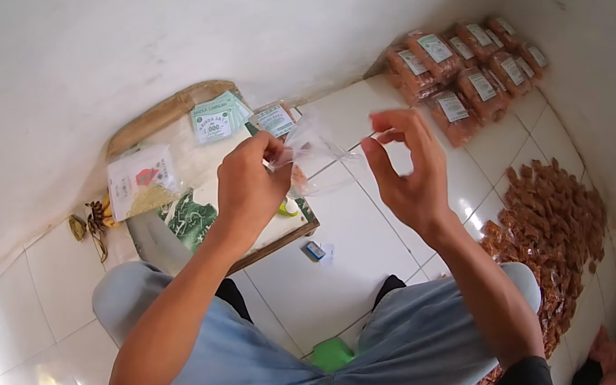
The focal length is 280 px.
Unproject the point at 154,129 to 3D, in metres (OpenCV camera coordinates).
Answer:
(-0.369, -0.153, 0.584)

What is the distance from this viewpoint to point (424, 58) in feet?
2.463

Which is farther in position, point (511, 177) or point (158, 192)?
point (511, 177)

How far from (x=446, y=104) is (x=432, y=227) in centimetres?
72.3

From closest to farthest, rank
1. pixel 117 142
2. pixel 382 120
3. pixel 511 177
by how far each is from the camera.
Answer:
pixel 382 120, pixel 117 142, pixel 511 177

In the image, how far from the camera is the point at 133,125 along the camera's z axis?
54.6cm

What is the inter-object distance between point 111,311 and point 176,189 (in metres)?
0.356

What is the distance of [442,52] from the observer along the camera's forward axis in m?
0.734

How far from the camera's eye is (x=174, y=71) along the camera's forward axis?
19.79 inches

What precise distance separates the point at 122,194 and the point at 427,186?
0.623 m

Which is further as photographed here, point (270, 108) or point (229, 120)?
point (270, 108)

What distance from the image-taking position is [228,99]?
62.9 cm

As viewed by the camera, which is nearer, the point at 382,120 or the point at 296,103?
the point at 382,120

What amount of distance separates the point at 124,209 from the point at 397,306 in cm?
66.8

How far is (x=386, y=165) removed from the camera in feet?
0.850

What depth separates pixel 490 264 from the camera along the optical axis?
253mm

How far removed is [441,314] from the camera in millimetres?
372

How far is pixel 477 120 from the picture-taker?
0.795m

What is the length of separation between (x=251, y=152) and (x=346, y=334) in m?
0.594

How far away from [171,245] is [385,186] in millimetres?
485

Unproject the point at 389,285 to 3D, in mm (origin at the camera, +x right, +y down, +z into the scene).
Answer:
(219, 245, 684)

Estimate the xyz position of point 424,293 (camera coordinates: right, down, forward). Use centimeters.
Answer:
(25.0, 21.2, 52.1)

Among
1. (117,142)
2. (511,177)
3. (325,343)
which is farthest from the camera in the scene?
(511,177)
